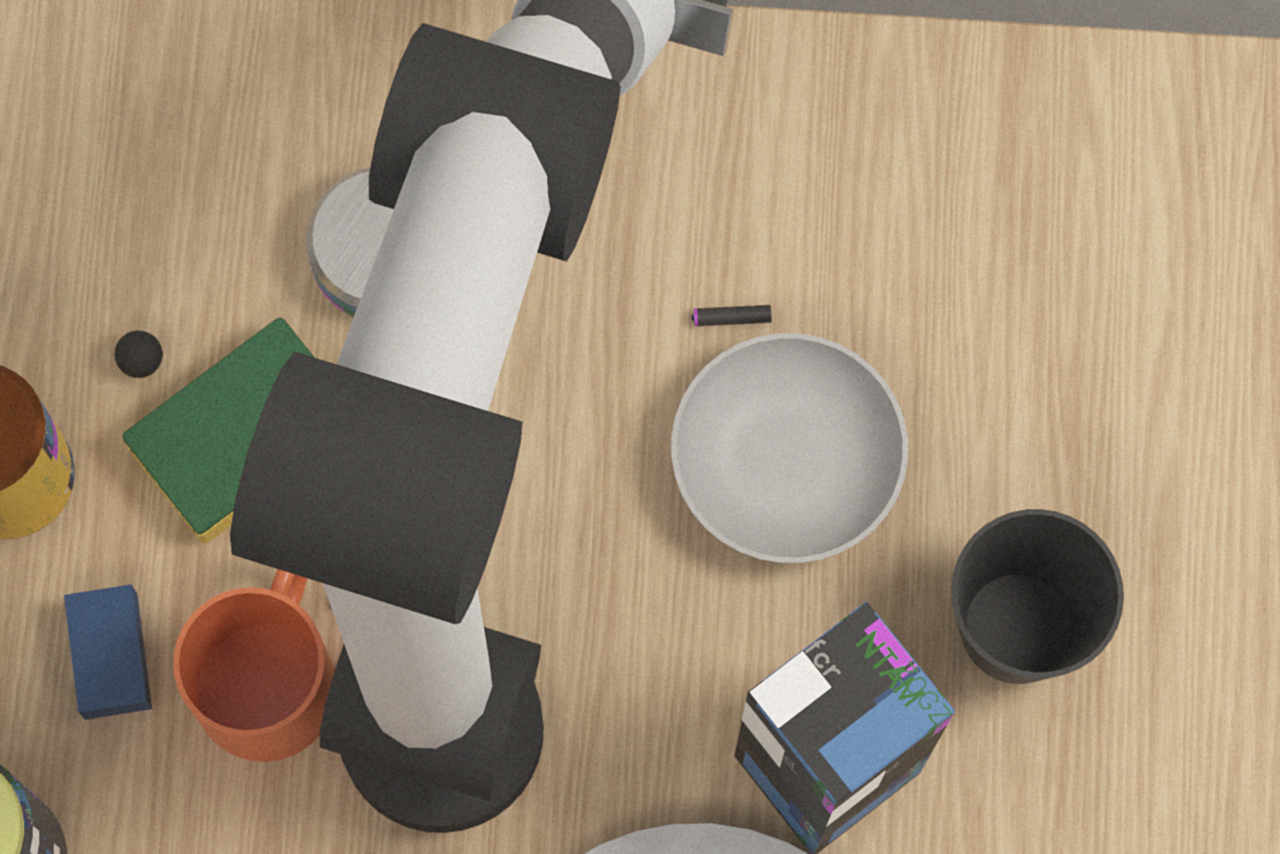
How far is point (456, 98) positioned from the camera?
4.910 ft

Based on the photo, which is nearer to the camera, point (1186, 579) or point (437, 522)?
point (437, 522)

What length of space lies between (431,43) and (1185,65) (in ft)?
2.008

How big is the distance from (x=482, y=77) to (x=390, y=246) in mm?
114

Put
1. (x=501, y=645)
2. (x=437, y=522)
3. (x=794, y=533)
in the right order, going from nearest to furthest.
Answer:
(x=437, y=522) → (x=501, y=645) → (x=794, y=533)

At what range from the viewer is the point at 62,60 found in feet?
6.432

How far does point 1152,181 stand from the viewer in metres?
1.946

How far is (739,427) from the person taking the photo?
1.903m

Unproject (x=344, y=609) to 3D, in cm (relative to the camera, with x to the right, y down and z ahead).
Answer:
(-12.5, 7.7, 143.4)

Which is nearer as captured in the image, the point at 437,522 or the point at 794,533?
the point at 437,522

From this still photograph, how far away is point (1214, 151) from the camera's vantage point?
1.951 m

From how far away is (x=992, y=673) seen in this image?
1843 millimetres

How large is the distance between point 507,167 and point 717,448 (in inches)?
17.98

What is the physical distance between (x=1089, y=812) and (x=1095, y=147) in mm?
385

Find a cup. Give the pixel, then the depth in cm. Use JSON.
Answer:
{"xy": [1036, 596], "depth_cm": 188.0}

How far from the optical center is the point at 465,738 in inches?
67.34

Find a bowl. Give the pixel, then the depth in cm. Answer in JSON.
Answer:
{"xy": [789, 448], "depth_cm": 190.0}

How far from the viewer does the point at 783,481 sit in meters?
1.895

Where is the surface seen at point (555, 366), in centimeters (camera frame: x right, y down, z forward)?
(-4.8, -3.4, 191.6)
